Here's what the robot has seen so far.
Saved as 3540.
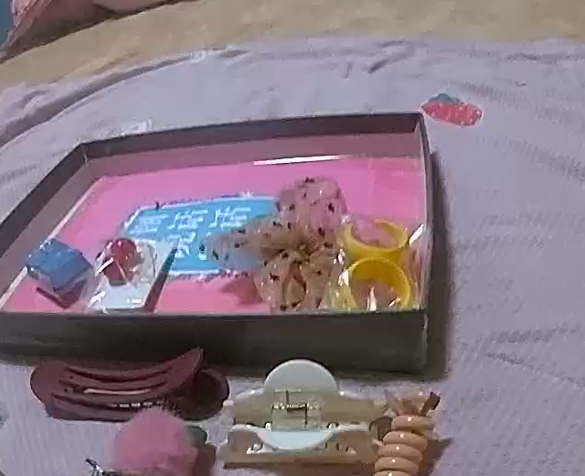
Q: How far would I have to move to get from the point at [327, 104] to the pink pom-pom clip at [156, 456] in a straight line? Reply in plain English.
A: The distance of the point at [327, 104] from the pink pom-pom clip at [156, 456] is about 403mm.
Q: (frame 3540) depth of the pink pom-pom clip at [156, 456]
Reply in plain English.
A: From where the picture was taken, the pink pom-pom clip at [156, 456] is about 216mm away.
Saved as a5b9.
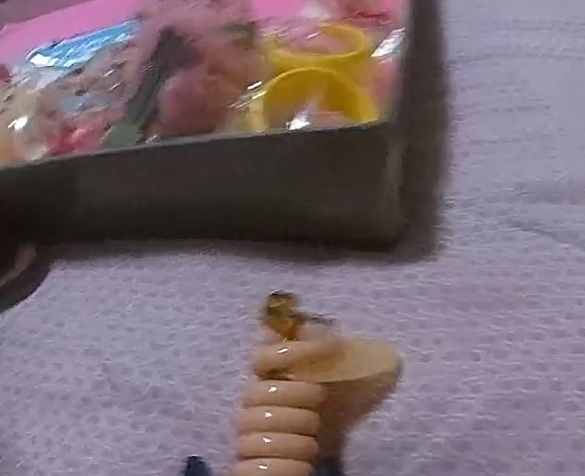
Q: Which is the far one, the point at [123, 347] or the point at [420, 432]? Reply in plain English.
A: Between the point at [420, 432] and the point at [123, 347], the one that lies farther from the camera is the point at [123, 347].
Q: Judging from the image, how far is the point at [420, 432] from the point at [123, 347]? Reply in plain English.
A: In the real scene, the point at [420, 432] and the point at [123, 347] are separated by 80mm, point to point.
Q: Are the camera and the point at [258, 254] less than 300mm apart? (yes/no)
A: Yes
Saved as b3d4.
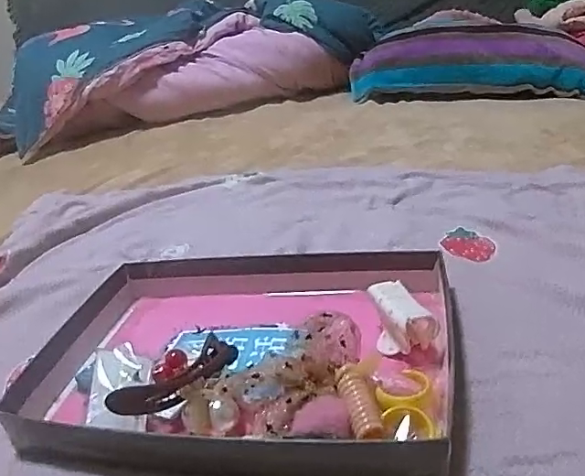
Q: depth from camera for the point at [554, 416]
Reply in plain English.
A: The camera sees the point at [554, 416] at a depth of 313mm.
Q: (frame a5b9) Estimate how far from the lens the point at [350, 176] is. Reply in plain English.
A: In camera coordinates, the point at [350, 176] has a depth of 139mm.
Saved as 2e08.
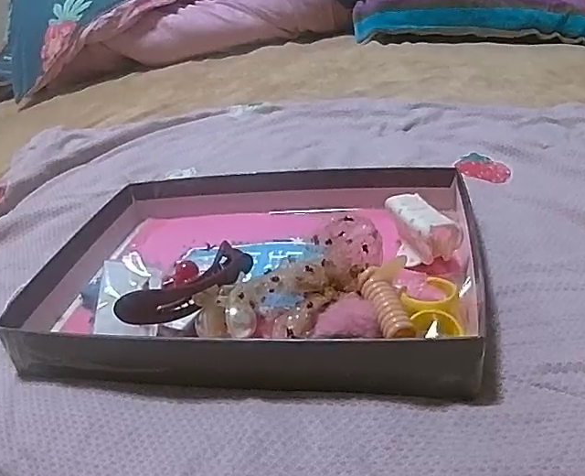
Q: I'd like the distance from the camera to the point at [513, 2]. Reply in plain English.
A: Along the camera's viewing axis, the point at [513, 2] is 1132mm out.
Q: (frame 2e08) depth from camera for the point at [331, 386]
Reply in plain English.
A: The z-distance from the camera to the point at [331, 386] is 293mm.
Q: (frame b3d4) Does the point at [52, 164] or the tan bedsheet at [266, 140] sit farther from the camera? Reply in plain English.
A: Between the point at [52, 164] and the tan bedsheet at [266, 140], the more distant from the lens is the point at [52, 164].
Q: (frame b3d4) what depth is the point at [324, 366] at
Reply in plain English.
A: As far as I can tell, the point at [324, 366] is 357mm from the camera.
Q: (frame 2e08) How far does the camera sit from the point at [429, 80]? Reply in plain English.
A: From the lens, the point at [429, 80] is about 887mm away.
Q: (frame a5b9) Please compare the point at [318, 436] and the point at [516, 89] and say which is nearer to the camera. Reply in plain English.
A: In the depth comparison of the point at [318, 436] and the point at [516, 89], the closer one is the point at [318, 436].
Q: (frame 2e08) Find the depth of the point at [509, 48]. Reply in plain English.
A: The point at [509, 48] appears at a camera distance of 1098mm.
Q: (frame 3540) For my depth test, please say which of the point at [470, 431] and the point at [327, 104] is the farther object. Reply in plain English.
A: Of the pair the point at [470, 431] and the point at [327, 104], the one farther out is the point at [327, 104].
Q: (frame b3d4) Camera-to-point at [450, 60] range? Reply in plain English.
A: The point at [450, 60] appears at a camera distance of 1210mm.
